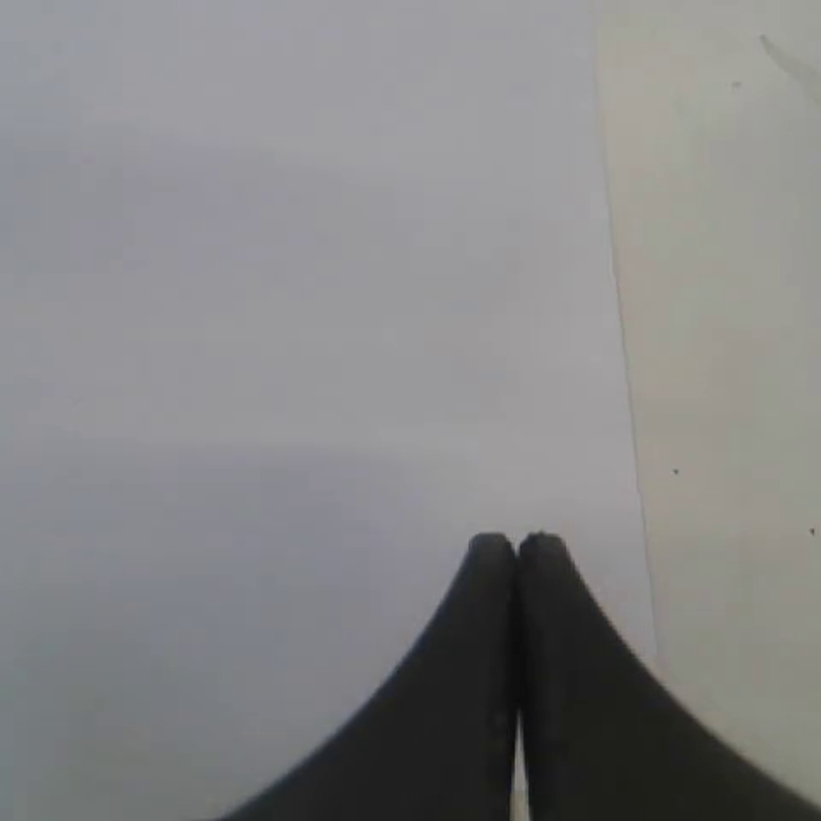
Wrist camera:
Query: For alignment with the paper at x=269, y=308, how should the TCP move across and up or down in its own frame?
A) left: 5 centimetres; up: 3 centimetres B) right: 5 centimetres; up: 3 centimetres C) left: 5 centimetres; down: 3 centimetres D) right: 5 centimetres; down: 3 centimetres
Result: A)
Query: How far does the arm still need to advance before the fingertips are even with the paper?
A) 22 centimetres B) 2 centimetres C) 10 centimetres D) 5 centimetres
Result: D)
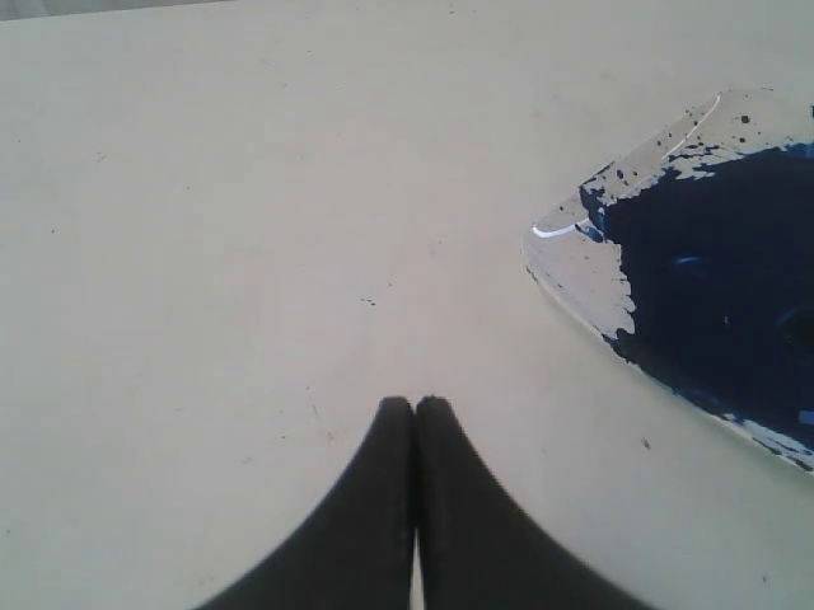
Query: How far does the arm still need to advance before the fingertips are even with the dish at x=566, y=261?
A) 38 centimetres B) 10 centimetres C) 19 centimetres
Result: C)
